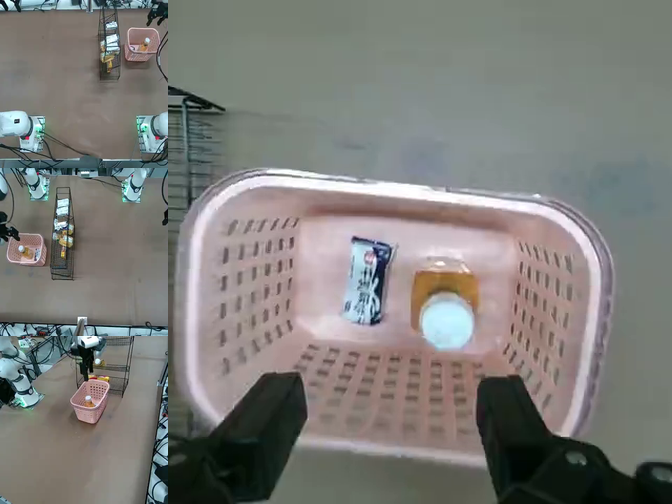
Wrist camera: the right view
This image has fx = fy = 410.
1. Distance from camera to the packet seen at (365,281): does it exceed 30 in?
no
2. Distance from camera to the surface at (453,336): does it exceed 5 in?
yes
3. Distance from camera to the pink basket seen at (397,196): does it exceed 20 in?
no
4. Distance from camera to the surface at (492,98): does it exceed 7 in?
yes
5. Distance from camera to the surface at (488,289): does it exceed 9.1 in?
yes
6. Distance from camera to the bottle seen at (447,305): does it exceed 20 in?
no
